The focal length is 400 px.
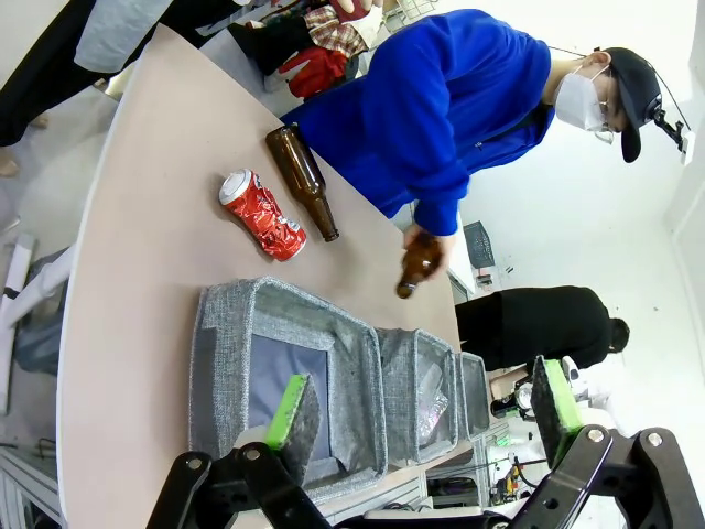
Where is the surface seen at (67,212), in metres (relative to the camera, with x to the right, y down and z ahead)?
(-0.906, -0.185, 1.036)

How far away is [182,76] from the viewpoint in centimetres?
43.8

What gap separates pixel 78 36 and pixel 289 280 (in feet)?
1.832

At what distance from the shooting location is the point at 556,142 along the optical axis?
2.628m

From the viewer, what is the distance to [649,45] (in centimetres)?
205.9

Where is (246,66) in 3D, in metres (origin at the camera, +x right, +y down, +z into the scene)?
(-0.578, -1.106, 1.928)

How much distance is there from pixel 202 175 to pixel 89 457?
328 mm

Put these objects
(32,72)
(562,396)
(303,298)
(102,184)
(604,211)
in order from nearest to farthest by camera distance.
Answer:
(562,396), (102,184), (303,298), (32,72), (604,211)

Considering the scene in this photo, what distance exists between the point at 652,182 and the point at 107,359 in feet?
12.236

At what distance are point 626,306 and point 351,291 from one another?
3307mm

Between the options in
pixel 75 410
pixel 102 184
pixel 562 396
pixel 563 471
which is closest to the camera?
pixel 563 471

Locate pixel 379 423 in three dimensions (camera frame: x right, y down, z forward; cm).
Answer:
(3.8, 21.6, 53.4)

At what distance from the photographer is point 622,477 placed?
0.077m

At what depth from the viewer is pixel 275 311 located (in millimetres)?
477

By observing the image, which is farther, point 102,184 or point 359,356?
point 359,356

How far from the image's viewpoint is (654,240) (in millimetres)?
2930

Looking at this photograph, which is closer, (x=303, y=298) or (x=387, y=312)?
(x=303, y=298)

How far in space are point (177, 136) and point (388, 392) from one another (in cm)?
46.7

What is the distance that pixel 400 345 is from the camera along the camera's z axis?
619mm

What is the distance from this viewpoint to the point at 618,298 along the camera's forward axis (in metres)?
3.006

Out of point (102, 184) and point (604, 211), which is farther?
point (604, 211)

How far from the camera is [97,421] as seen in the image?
0.262 meters

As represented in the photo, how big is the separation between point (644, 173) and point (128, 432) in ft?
11.891
